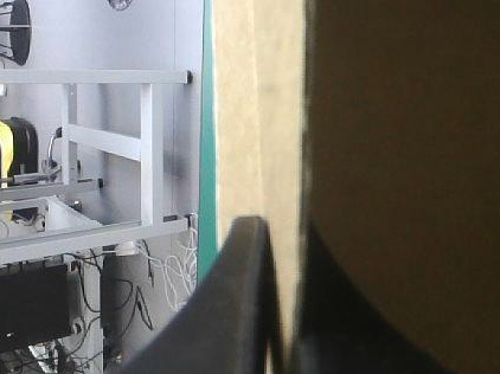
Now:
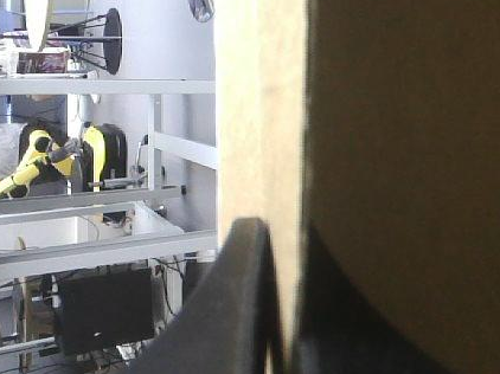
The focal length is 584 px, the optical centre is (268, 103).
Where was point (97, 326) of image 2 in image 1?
[9, 327]
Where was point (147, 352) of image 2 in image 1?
on the gripper
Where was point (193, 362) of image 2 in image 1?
on the gripper
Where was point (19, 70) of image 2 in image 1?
out of view
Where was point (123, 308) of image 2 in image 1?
[37, 307]
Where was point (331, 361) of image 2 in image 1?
on the gripper
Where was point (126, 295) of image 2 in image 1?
[39, 293]
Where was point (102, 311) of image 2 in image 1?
[14, 312]
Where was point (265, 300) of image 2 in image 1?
on the gripper
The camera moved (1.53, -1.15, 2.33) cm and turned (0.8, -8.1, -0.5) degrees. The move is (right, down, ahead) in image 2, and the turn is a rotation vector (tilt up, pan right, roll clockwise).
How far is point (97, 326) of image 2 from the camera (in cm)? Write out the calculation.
Match in image 1: (9, 327)
Lens distortion: small
With the camera's turn undone = (9, 327) rotated by (-0.8, 8.1, 0.5) degrees = (100, 323)
Parallax in x = 100 - 97 = 3 px, too small to triangulate
Depth by eye ~ 350.9 cm
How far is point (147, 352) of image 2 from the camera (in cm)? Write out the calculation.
Match in image 1: it moves with the camera, so can't triangulate
Depth by eye ~ 7.2 cm
